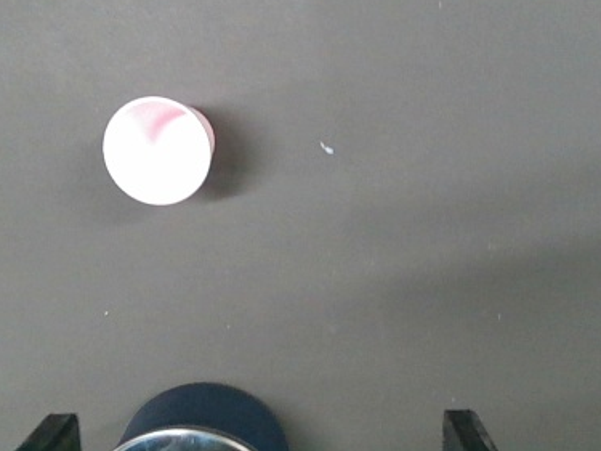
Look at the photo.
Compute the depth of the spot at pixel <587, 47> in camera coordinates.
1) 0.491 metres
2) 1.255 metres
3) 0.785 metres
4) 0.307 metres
1

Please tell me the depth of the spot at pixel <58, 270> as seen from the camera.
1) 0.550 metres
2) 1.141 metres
1

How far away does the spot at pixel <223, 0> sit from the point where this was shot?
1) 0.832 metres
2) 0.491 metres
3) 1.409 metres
2

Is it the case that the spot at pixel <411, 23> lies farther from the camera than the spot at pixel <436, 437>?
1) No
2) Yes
1

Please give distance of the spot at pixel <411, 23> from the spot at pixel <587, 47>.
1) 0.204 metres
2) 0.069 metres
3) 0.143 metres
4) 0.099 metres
3

